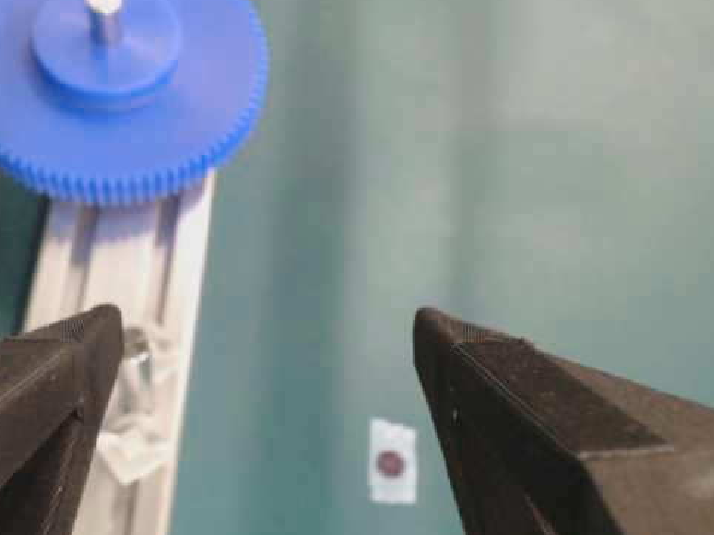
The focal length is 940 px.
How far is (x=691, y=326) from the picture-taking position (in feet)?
1.311

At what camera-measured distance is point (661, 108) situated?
1.524 feet

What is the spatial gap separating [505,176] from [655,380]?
111mm

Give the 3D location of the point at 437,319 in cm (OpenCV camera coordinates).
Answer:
(1.3, 0.9, 15.9)

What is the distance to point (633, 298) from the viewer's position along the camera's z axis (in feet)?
1.322

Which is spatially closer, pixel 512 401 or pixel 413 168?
pixel 512 401

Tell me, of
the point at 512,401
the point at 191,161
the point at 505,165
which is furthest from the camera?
the point at 505,165

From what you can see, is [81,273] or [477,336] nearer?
[477,336]

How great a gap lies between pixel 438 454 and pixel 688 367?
11.2cm

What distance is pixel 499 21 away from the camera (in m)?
0.473

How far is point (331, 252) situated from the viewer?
0.390 metres

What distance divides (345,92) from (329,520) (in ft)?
0.651

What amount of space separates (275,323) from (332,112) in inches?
4.37

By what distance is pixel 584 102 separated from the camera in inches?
18.04

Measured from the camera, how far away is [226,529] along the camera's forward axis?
32.9 centimetres

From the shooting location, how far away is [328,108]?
0.428 meters

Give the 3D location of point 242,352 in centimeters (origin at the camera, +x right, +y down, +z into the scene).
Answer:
(-4.4, 3.3, 36.2)

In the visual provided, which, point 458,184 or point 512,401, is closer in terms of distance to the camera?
point 512,401

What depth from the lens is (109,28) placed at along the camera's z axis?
1.076ft

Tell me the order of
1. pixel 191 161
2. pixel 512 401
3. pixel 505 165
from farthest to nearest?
pixel 505 165, pixel 191 161, pixel 512 401

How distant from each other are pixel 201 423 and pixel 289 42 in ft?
0.633

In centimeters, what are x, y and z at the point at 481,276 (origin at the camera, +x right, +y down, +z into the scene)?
(5.2, 0.4, 39.6)

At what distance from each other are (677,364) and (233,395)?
180 mm
